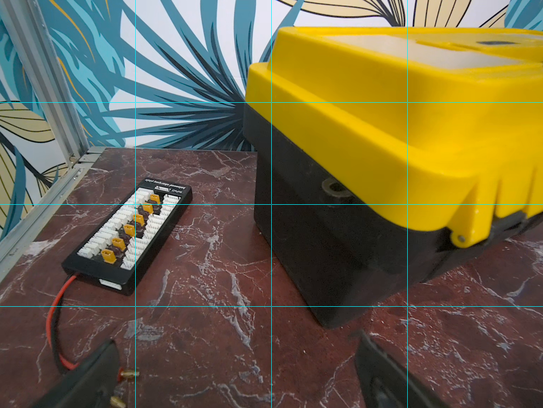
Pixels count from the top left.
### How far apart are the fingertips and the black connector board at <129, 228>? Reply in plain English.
About 190 mm from the black connector board at <129, 228>.

